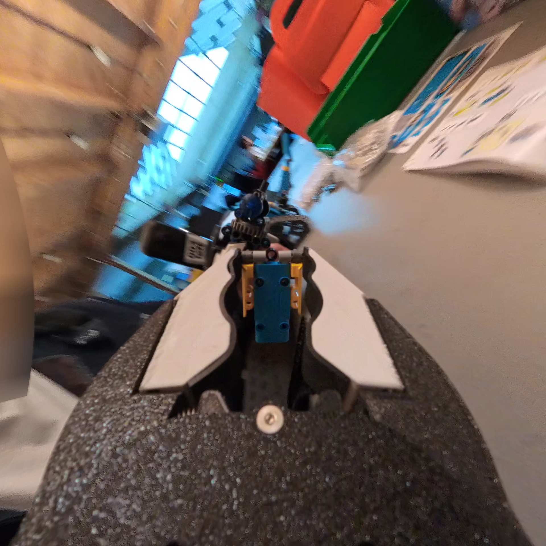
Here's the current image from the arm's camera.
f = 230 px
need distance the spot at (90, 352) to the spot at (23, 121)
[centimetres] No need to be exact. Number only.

441

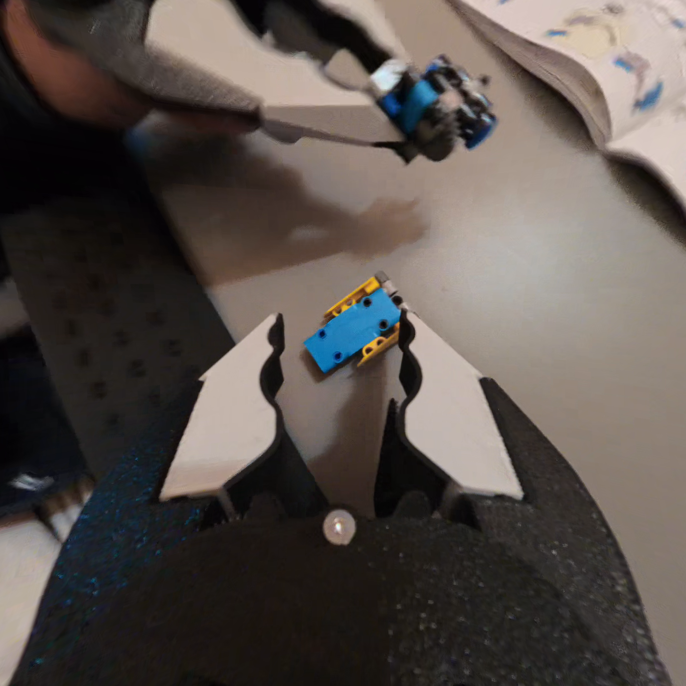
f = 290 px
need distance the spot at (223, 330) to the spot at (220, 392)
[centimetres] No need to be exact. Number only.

11

